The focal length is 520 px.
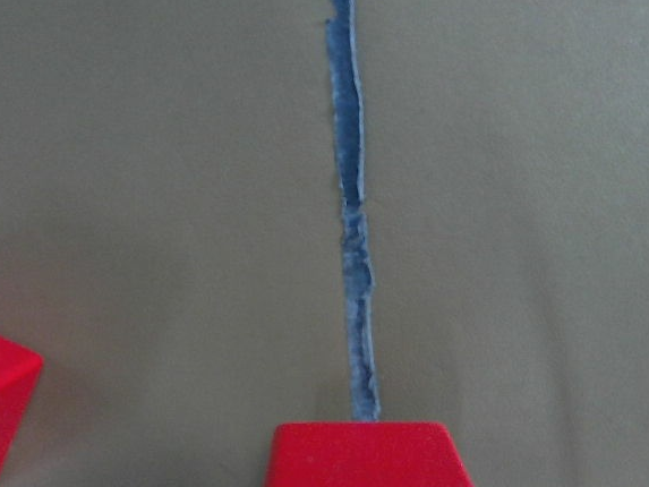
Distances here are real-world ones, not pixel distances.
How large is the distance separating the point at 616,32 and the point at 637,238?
0.202 feet

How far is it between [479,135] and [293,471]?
10.7 cm

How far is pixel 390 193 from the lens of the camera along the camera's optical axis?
0.521ft

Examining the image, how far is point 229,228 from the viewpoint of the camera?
15.9 cm

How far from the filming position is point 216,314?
161mm

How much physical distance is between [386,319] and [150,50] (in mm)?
108

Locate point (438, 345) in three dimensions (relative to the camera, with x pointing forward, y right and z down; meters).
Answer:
(0.163, 0.035, 0.032)

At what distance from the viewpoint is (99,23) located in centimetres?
15.4

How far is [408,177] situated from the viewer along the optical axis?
6.23 inches

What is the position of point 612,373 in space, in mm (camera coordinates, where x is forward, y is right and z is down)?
(164, 89, 40)

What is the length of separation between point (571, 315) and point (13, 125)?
18.0 cm

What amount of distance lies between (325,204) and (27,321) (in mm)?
99

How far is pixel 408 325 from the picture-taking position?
0.16 metres

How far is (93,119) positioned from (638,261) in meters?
0.17

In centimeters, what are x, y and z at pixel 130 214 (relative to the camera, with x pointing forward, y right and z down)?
(15.9, -5.9, -0.9)

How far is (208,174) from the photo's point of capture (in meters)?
0.16

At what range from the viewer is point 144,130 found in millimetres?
157

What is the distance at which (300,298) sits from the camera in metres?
0.16
